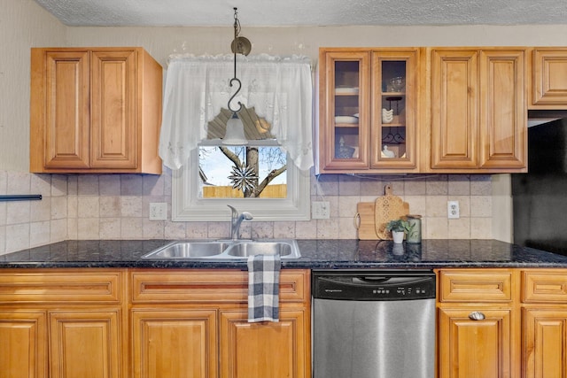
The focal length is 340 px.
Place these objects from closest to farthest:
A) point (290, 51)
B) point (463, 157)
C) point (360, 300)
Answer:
point (360, 300) → point (463, 157) → point (290, 51)

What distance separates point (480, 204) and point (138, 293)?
7.29 feet

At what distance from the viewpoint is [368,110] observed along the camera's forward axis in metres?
1.99

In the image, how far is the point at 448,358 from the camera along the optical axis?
65.2 inches

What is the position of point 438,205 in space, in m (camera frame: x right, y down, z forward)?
(1.07, 0.12, 2.33)

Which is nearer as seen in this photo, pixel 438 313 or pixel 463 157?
pixel 438 313

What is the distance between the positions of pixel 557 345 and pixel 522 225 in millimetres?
762

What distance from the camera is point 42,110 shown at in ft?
6.53

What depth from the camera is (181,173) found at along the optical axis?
7.67 feet

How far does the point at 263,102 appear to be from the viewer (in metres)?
2.17

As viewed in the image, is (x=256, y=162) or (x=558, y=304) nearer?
(x=558, y=304)

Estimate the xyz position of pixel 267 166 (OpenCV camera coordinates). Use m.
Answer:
(-0.12, -0.16, 2.39)

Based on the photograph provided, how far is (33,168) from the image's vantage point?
2000 mm

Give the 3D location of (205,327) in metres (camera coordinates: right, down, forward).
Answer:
(-0.39, 0.68, 1.66)

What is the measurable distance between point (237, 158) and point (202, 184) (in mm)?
308

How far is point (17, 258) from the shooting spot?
1.73 metres

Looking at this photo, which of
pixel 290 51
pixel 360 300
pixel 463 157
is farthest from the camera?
pixel 290 51

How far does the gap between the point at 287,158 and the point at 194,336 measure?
1.27m

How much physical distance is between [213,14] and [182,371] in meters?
2.09

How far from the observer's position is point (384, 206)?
2.30m

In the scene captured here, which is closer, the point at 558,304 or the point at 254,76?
the point at 558,304

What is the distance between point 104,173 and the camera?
203 cm

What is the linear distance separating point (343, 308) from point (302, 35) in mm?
1792
